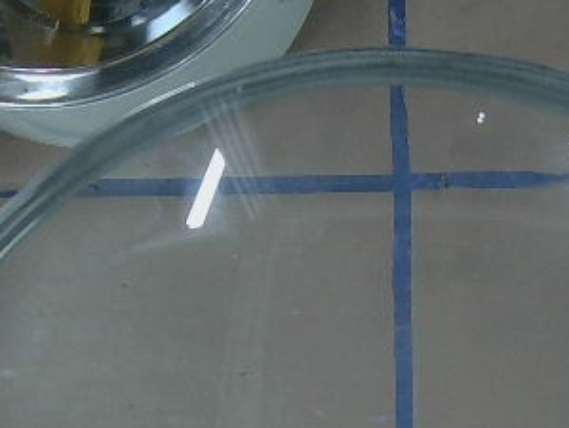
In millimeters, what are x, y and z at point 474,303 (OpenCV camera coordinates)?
(109, 51, 500)

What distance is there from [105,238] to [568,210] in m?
0.259

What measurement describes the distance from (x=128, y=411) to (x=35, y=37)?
0.678ft

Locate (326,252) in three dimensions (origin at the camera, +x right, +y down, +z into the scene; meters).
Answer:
(0.024, 0.022, 0.502)

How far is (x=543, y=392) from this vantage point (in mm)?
496

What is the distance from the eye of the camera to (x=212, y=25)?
0.378 m

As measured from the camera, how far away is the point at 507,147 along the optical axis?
492 millimetres

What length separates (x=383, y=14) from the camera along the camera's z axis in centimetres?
51.1

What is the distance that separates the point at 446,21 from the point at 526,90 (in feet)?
1.051

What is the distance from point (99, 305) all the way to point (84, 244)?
0.114 feet

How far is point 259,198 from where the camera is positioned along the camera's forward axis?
19.83 inches

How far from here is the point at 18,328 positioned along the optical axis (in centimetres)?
49.0

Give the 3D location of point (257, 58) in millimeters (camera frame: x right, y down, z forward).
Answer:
(-13, -76, 445)

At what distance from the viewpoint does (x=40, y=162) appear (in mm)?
521

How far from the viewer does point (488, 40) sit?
1.661 feet

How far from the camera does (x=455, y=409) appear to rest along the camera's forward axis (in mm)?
499

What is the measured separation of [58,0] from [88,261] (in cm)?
13.8

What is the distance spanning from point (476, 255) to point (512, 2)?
14.5cm

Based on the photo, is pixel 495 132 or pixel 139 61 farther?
pixel 495 132

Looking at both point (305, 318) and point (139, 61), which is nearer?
point (139, 61)

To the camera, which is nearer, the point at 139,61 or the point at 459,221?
the point at 139,61
